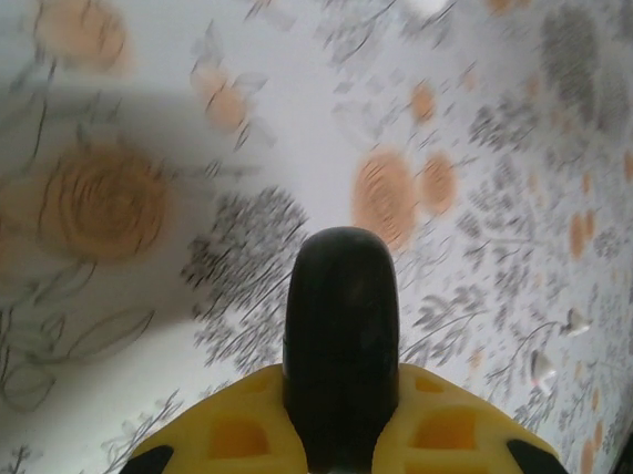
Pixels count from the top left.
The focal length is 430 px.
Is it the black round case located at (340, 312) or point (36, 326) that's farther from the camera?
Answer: Point (36, 326), I'd say.
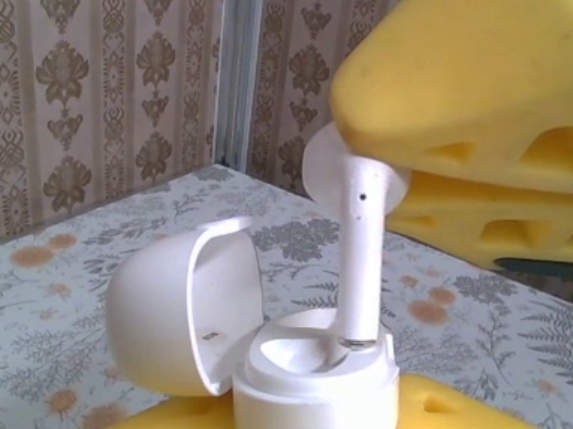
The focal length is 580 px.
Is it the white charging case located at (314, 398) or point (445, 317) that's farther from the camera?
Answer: Point (445, 317), I'd say.
